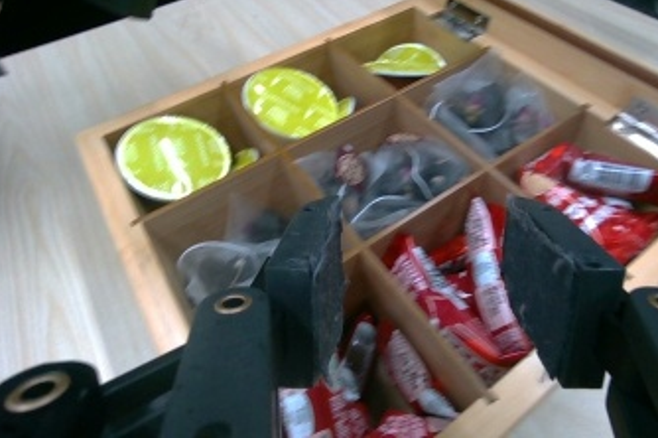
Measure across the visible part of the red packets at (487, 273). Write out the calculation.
Actual span ~ 6.1 cm
Edges: (468, 214), (516, 362)
Apparent span = sqrt((516 - 468)**2 + (362 - 214)**2) = 156 px
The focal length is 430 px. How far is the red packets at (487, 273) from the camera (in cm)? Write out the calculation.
Depth = focal length * actual span / apparent span = 430 * 6.1 / 156 = 16.8 cm
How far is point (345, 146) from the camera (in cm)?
20.7
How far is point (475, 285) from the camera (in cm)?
16.2
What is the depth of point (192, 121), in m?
0.234
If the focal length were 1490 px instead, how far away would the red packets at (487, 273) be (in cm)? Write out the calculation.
Depth = focal length * actual span / apparent span = 1490 * 6.1 / 156 = 58.3 cm
